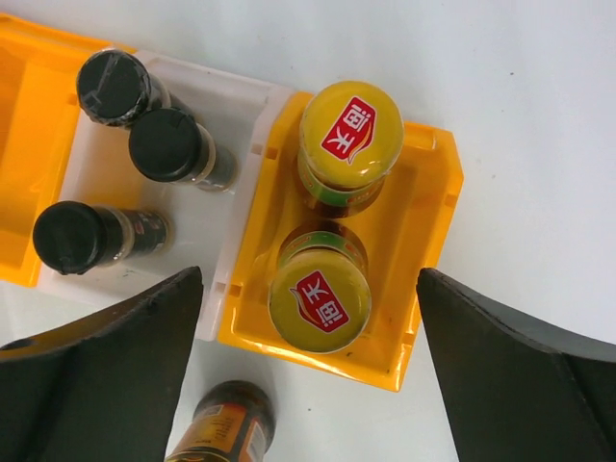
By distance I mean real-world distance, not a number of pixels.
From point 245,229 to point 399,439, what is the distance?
8.72 inches

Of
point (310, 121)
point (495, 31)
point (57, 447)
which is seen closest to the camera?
point (57, 447)

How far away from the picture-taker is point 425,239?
0.24m

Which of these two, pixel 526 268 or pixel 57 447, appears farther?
pixel 526 268

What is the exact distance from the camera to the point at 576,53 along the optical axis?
0.974 feet

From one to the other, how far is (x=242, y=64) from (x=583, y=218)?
30.4 cm

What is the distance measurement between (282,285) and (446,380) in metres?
0.06

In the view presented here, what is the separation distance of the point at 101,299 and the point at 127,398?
17.1 cm

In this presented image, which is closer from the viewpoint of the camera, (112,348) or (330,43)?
(112,348)

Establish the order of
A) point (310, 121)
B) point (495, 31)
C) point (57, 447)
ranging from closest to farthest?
point (57, 447) < point (310, 121) < point (495, 31)

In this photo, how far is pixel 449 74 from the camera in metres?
0.30

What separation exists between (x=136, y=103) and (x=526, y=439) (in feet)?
0.72

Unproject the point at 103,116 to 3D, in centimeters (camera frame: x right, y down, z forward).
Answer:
(-11.4, -6.3, 20.3)

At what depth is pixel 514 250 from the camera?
30.3 centimetres

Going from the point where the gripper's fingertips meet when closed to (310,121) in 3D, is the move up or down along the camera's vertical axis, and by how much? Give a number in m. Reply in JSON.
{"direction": "up", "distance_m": 0.051}

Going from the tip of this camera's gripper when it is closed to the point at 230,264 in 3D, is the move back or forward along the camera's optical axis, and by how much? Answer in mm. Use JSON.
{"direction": "forward", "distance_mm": 84}

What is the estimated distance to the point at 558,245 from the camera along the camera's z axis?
0.30 metres

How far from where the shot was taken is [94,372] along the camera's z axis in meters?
0.08

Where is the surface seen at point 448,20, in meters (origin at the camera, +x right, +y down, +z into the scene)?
(0.109, -0.171, 0.299)

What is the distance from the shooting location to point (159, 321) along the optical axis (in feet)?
0.36

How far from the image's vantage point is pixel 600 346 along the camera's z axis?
7.6 cm

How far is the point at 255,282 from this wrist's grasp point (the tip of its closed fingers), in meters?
0.11

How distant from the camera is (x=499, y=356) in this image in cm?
8.6

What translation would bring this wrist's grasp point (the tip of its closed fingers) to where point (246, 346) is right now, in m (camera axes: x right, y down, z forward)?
(-0.040, 0.054, 0.085)

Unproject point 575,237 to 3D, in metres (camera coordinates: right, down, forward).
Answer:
(0.212, 0.003, 0.301)

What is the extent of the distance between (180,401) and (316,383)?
0.12 meters

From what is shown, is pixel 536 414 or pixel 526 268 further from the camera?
pixel 526 268
